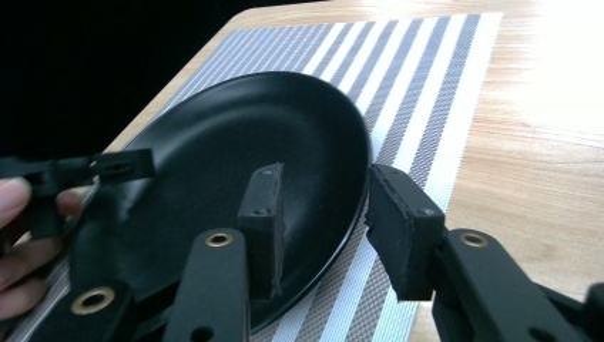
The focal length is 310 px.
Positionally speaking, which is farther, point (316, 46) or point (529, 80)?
point (316, 46)

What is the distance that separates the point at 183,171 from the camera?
245mm

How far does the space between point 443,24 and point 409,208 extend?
248 mm

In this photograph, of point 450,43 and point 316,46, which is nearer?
point 450,43

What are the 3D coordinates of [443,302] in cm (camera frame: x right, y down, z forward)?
(3.3, 3.1, 7.2)

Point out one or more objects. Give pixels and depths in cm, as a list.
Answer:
- plate [235, 143]: 24.4 cm

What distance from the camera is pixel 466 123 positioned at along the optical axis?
19.4 centimetres

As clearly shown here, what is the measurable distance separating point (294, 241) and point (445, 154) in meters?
0.10

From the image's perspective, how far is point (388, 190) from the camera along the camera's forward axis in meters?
0.09

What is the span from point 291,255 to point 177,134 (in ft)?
0.52

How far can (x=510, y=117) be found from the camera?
186 millimetres

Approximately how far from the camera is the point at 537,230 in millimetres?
145

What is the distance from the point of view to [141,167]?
9.10 inches

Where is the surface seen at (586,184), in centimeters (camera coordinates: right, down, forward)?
(14.0, 0.6, 15.0)

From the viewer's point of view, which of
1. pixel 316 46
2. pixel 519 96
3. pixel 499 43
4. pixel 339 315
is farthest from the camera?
pixel 316 46

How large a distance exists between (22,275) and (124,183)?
86mm

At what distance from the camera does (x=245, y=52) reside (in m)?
0.35

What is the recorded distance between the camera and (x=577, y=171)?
155 mm
